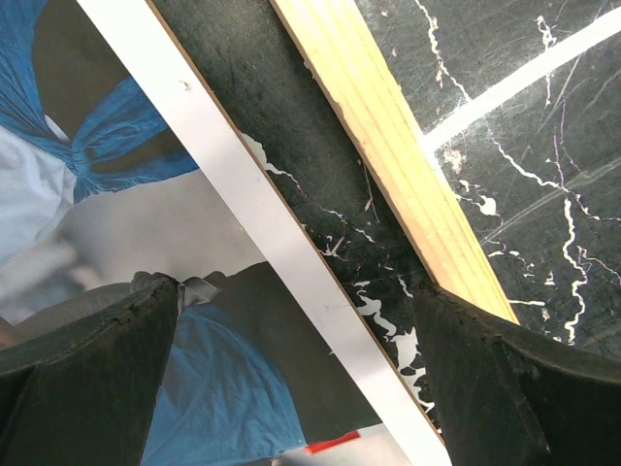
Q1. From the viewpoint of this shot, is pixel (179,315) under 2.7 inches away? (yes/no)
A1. No

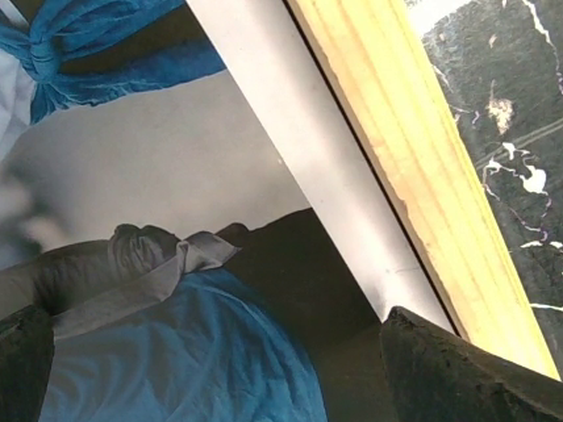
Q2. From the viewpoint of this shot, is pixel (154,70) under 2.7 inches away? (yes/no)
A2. No

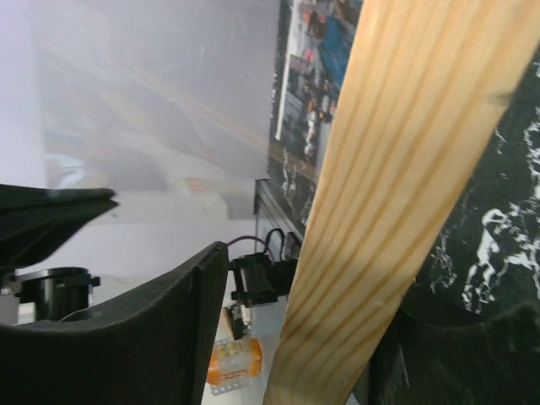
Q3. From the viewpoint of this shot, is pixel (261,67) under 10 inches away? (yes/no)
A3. No

